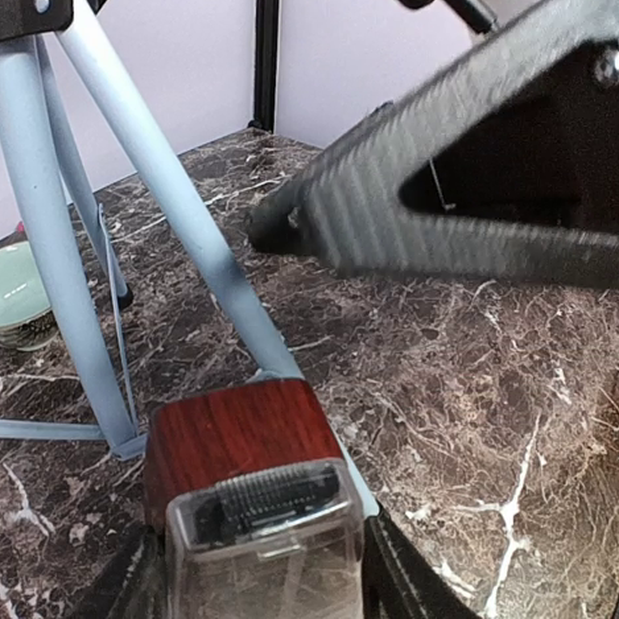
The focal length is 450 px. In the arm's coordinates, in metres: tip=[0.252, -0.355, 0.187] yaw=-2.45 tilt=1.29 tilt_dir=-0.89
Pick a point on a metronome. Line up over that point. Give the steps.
Metronome: at (228, 441)
Going straight down, the gripper lands at: (266, 543)
Error right in the image ≈ -0.008 m
Error up in the image ≈ 0.013 m
Image right, in the arm's axes = (cos(yaw), sin(yaw)) = (cos(-2.45), sin(-2.45)) = (-0.770, -0.638)
Image up, in the arm's axes = (-sin(yaw), cos(yaw)) = (0.638, -0.770)
Move = error right × image right + error up × image up = -0.008 × (-0.770, -0.638) + 0.013 × (0.638, -0.770) = (0.014, -0.005) m
Goal = tip + move = (0.252, -0.355) + (0.014, -0.005) = (0.266, -0.360) m
Distance to move = √(0.014² + (-0.005)²) = 0.015 m
Already lined up (within 0.02 m)? 0.015 < 0.02, so yes
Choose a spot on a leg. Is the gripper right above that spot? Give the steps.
Leg: at (181, 210)
Going straight down, the gripper lands at: (266, 543)
Error right in the image ≈ -0.027 m
Error up in the image ≈ 0.095 m
Image right, in the arm's axes = (cos(yaw), sin(yaw)) = (cos(-2.45), sin(-2.45)) = (-0.770, -0.638)
Image up, in the arm's axes = (-sin(yaw), cos(yaw)) = (0.638, -0.770)
Move = error right × image right + error up × image up = -0.027 × (-0.770, -0.638) + 0.095 × (0.638, -0.770) = (0.081, -0.056) m
Goal = tip + move = (0.252, -0.355) + (0.081, -0.056) = (0.333, -0.411) m
Distance to move = √(0.081² + (-0.056)²) = 0.098 m
Lined up (within 0.02 m)? 0.098 ≥ 0.02, so no
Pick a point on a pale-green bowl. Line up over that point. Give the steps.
Pale-green bowl: at (4, 293)
Going straight down, the gripper lands at: (266, 543)
Error right in the image ≈ -0.230 m
Error up in the image ≈ 0.253 m
Image right, in the arm's axes = (cos(yaw), sin(yaw)) = (cos(-2.45), sin(-2.45)) = (-0.770, -0.638)
Image up, in the arm's axes = (-sin(yaw), cos(yaw)) = (0.638, -0.770)
Move = error right × image right + error up × image up = -0.230 × (-0.770, -0.638) + 0.253 × (0.638, -0.770) = (0.339, -0.048) m
Goal = tip + move = (0.252, -0.355) + (0.339, -0.048) = (0.591, -0.403) m
Distance to move = √(0.339² + (-0.048)²) = 0.342 m
Already lined up (within 0.02 m)? 0.342 ≥ 0.02, so no
